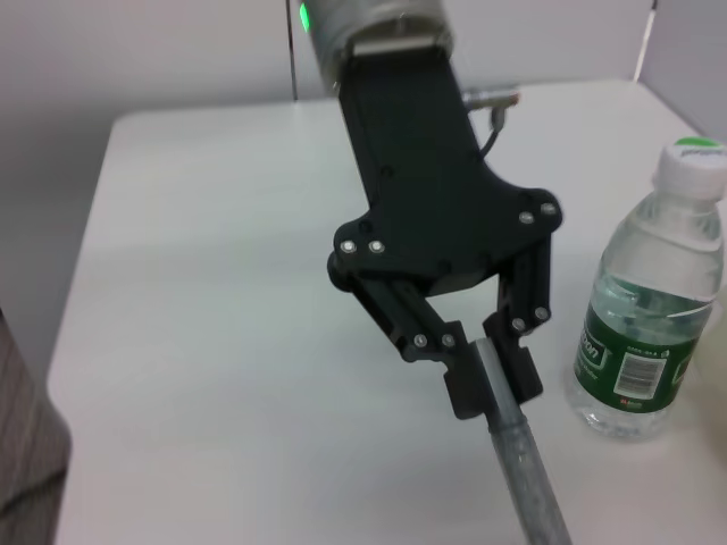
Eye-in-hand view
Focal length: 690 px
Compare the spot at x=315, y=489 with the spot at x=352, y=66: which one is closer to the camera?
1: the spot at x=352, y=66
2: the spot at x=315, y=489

1

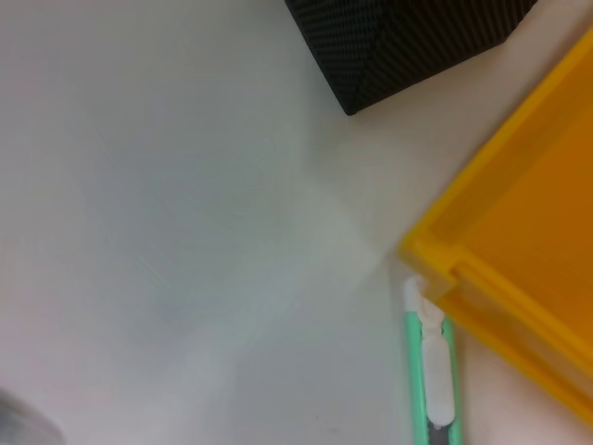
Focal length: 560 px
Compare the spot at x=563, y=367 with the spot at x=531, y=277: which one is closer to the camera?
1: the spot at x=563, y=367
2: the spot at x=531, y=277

1

